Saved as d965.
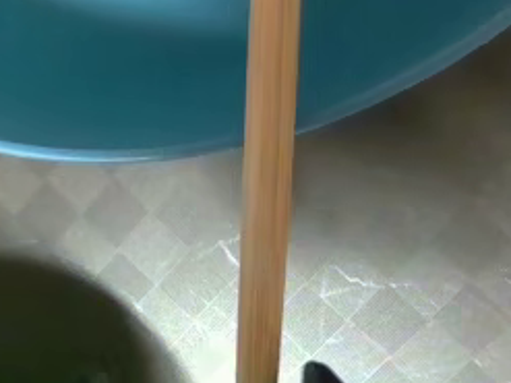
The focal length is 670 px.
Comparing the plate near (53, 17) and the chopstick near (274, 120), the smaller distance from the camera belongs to the chopstick.
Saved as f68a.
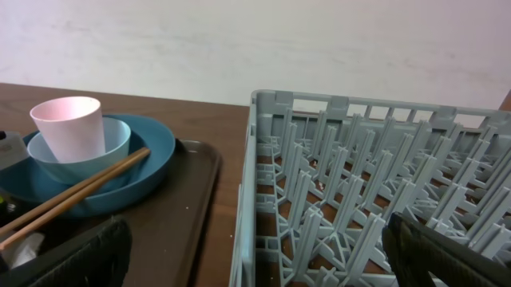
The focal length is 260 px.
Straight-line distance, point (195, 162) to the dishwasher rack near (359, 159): 25.3 cm.
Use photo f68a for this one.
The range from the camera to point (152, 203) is 32.6 cm.
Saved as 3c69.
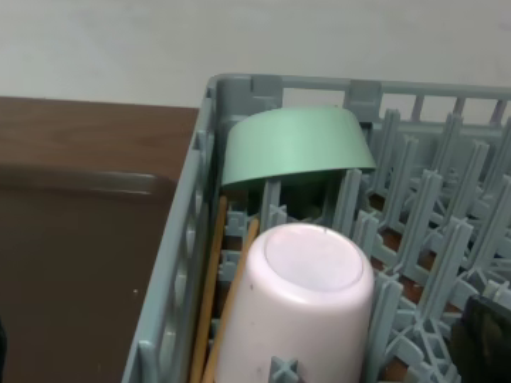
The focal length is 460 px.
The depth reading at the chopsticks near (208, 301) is 30.1 cm.
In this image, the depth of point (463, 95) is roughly 45.5 cm.
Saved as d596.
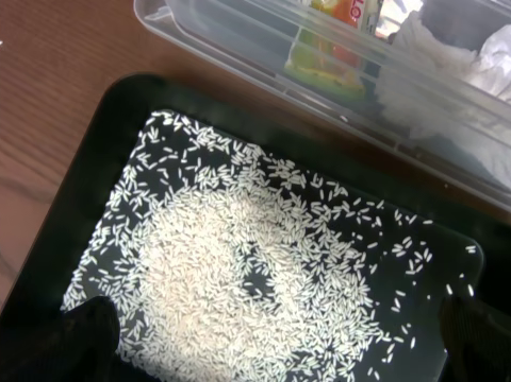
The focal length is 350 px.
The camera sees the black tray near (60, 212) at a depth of 21.0 cm.
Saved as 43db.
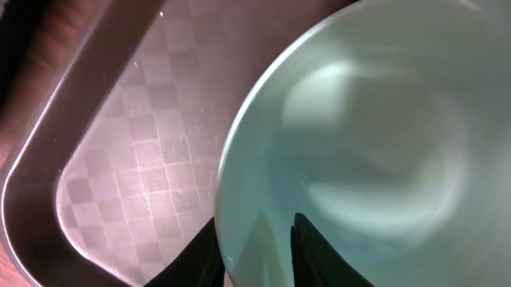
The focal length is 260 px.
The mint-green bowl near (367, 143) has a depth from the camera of 10.7 cm.
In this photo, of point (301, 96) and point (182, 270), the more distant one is point (301, 96).
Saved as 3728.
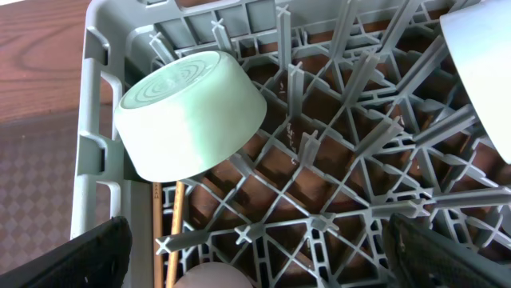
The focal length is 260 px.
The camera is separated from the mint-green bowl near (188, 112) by 16.2 cm.
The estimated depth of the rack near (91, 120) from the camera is 19.3 cm.
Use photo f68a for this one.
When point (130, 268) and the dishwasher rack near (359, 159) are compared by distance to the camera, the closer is point (130, 268).
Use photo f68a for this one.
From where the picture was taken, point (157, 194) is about 34.2 cm away.
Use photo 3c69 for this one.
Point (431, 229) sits 40.5 cm from the camera.
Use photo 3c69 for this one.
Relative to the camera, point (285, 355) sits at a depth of 20.0 cm.
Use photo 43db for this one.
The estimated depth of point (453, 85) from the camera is 9.8 cm.
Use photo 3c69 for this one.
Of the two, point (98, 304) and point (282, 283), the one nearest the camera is point (282, 283).
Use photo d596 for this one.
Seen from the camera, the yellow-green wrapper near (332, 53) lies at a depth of 22.1 cm.
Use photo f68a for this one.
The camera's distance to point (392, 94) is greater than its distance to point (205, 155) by 16.6 cm.
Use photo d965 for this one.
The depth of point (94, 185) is 15.9 cm.
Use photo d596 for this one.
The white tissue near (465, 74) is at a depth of 19.5 cm.
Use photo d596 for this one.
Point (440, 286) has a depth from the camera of 22.0 cm.
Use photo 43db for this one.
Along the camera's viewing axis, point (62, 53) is 11.2 cm out.
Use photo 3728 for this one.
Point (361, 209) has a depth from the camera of 22.6 cm.
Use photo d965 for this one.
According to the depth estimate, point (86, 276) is 16.2 cm from the camera.
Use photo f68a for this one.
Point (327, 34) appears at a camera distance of 53.6 cm.
